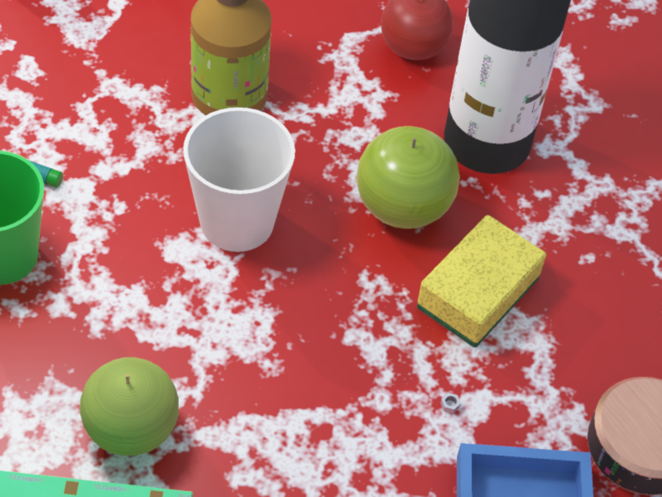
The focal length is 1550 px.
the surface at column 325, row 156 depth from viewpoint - 131 centimeters
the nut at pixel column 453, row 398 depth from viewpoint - 118 centimeters
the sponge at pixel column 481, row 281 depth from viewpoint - 121 centimeters
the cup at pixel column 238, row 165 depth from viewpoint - 126 centimeters
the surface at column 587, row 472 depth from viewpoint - 113 centimeters
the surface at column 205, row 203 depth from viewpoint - 120 centimeters
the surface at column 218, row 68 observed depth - 128 centimeters
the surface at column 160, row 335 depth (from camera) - 120 centimeters
